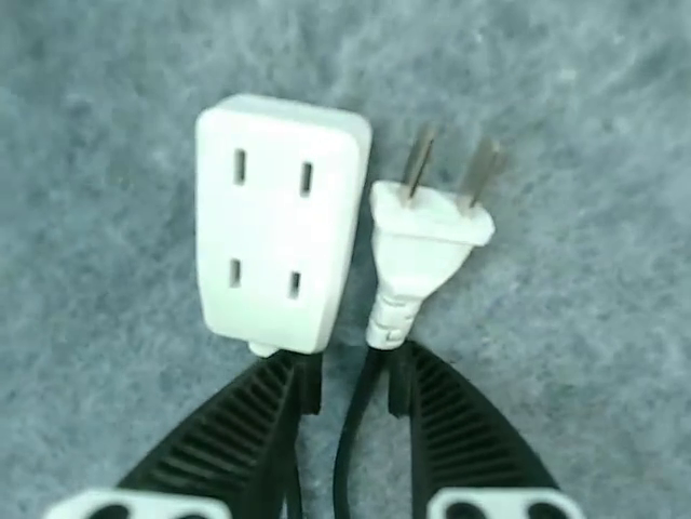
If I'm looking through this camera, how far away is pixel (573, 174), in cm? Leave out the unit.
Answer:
9.3
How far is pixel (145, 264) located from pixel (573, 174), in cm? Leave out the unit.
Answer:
9.6
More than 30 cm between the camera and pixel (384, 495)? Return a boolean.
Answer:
false
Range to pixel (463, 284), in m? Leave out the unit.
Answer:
0.106
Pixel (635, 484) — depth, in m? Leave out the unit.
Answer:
0.119
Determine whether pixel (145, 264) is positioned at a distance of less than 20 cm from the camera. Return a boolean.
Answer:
true
